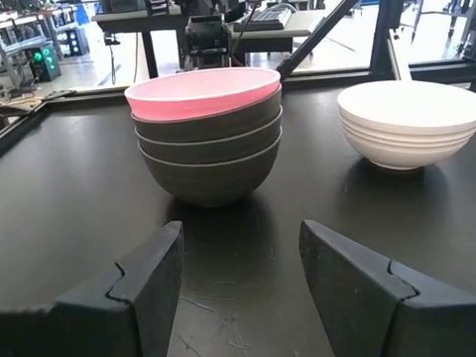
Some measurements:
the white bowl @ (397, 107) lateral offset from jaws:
23.1 cm to the right.
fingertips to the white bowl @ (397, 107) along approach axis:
33.3 cm.
